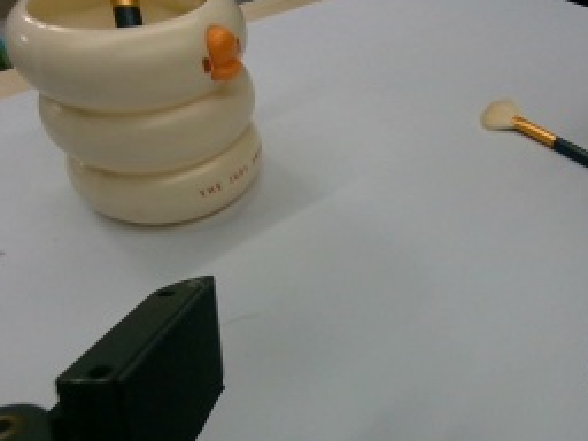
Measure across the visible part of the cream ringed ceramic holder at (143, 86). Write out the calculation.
True span ~ 9.5 cm
Edges: (40, 109), (251, 109)
Span in the image = 251 - 40 = 211 px
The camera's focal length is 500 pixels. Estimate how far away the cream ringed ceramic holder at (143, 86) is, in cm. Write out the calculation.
Distance = focal length * true span / span in the image = 500 * 9.5 / 211 = 22.5 cm
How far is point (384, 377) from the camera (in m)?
0.21
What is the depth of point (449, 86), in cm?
39.4
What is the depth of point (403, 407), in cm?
19.7
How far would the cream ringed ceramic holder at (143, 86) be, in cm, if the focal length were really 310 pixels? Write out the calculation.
Distance = focal length * true span / span in the image = 310 * 9.5 / 211 = 14.0 cm
